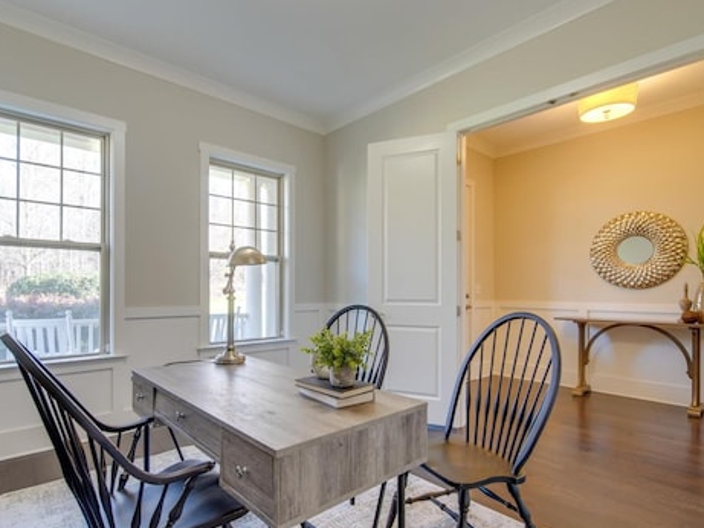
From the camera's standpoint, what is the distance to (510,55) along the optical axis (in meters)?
3.11

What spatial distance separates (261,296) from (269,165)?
4.24 feet

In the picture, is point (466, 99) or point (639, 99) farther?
point (639, 99)

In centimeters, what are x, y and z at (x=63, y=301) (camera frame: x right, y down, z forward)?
(-209, 27, 276)

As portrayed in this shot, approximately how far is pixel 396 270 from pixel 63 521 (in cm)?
272

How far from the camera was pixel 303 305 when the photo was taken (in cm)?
420

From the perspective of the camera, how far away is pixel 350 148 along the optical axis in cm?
430

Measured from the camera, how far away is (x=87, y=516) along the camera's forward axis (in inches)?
39.7

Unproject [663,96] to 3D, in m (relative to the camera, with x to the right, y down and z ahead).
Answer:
(2.91, -1.56, 4.23)

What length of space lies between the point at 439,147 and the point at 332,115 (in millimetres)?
1490

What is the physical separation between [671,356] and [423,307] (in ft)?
8.94

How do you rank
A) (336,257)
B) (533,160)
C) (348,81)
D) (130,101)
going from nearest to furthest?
(130,101)
(348,81)
(336,257)
(533,160)

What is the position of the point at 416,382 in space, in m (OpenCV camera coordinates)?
(0.51, 0.98, 3.34)

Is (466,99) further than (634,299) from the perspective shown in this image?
No

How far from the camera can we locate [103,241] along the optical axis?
295 cm

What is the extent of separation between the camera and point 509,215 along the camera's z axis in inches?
215

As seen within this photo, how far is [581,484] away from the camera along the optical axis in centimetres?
237

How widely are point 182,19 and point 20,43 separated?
107 centimetres

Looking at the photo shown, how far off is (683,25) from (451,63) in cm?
142

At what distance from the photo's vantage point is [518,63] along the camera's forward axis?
3.07m

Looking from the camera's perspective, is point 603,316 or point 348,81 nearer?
point 348,81

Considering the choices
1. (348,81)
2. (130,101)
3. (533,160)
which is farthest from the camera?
(533,160)

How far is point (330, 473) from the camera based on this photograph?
3.52 feet
